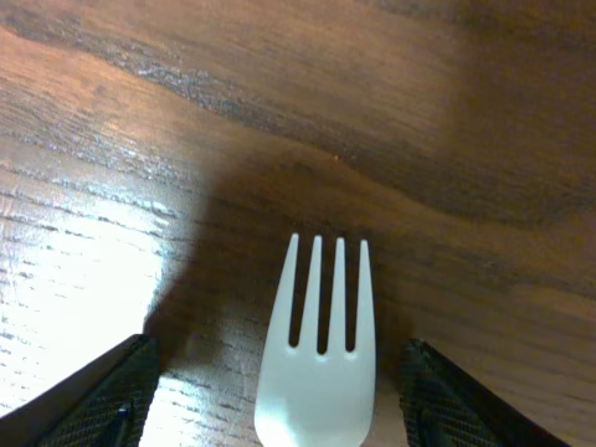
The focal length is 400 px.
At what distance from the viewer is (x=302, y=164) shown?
88 millimetres

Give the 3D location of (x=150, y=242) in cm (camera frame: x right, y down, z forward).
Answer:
(-3.4, 0.4, 9.0)

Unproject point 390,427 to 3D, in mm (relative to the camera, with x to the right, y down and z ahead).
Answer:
(23, 51, 103)

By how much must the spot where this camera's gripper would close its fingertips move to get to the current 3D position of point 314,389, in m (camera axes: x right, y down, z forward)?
(0.009, 0.002, -0.006)

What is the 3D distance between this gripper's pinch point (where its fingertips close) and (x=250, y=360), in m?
0.007

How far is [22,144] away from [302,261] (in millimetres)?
67

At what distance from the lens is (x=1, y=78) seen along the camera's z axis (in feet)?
0.267

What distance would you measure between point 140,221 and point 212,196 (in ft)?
0.057

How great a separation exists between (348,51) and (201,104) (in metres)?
0.032

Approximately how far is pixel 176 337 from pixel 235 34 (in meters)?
0.069

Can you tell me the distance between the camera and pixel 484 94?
0.086 meters

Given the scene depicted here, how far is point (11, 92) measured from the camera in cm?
8.2

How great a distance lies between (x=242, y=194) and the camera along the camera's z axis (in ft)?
0.291

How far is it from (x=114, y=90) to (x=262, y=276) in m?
0.052

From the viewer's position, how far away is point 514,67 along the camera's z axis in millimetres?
86

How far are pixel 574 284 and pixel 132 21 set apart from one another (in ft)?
0.373

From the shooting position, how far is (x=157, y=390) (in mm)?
98

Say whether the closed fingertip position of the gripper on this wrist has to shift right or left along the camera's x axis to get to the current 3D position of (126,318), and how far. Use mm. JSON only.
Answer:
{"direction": "left", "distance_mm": 35}

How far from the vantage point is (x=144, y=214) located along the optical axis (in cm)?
8.9

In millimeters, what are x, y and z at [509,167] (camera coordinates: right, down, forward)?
(46, -12, 90)

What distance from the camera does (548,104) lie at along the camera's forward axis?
0.287 feet
